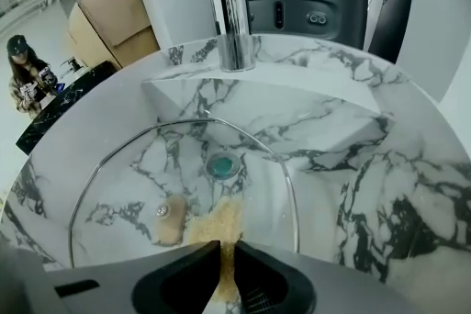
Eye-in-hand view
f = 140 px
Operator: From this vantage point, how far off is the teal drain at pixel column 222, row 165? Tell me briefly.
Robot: Close to 23.8 cm.
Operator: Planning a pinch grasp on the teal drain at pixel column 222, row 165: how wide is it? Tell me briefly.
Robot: Probably around 5.8 cm.
